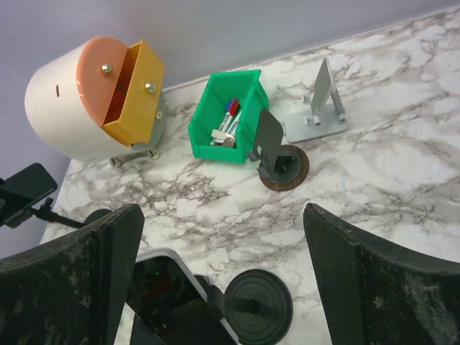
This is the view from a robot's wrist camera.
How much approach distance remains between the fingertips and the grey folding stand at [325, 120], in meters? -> 0.329 m
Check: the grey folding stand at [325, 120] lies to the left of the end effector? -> nope
